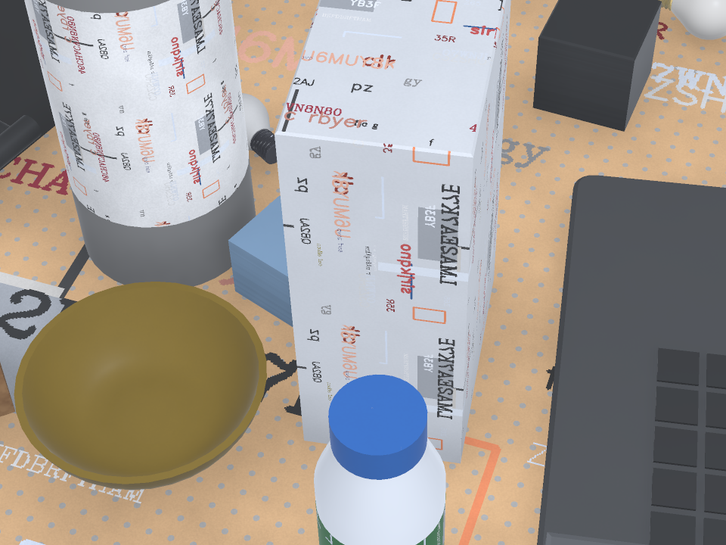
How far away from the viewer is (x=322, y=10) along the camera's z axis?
1.626 ft

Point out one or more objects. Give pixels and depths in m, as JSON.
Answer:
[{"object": "block", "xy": [596, 59], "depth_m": 0.667}, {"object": "bowl", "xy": [141, 384], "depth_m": 0.598}]

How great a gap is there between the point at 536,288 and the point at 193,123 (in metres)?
0.163

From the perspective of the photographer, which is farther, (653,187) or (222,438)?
(653,187)

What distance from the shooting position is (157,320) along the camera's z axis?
60.4cm

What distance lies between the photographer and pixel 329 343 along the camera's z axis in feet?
1.747

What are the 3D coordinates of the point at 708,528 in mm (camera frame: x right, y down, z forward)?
(124, 92, 538)

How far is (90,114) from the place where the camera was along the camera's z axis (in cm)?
56.3

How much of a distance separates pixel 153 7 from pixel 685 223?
24.9cm

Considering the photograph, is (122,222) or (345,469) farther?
(122,222)

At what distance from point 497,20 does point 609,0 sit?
21.1 cm

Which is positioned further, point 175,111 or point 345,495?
point 175,111

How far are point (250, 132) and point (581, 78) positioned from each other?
152 millimetres

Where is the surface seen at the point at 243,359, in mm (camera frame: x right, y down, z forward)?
(-47, 34, 585)

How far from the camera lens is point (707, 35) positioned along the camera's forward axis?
2.365 ft

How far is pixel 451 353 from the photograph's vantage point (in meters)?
0.523

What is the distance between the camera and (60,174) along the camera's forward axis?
0.683 metres

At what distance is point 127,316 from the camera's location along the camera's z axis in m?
0.602
